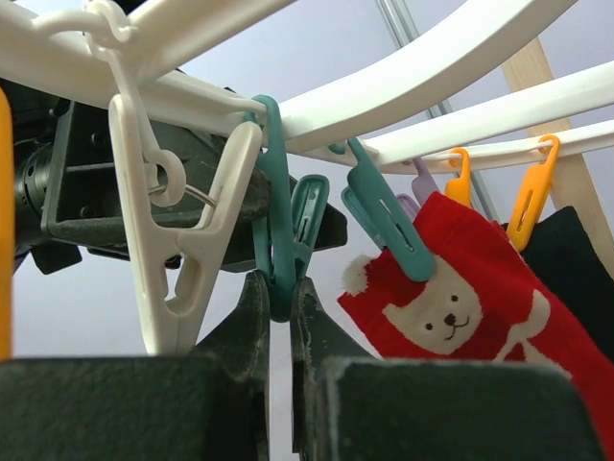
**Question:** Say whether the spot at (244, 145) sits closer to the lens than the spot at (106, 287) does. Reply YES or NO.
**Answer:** YES

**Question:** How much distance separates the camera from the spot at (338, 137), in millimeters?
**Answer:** Its depth is about 156mm.

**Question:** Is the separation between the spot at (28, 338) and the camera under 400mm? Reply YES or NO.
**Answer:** NO

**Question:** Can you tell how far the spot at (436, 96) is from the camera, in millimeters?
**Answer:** About 135mm.

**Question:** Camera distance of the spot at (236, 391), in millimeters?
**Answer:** Looks like 41mm.

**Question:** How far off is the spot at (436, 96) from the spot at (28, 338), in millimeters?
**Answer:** Approximately 724mm.

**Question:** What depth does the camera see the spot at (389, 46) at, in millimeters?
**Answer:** Roughly 737mm from the viewpoint.

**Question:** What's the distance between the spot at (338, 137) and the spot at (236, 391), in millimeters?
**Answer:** About 127mm apart.

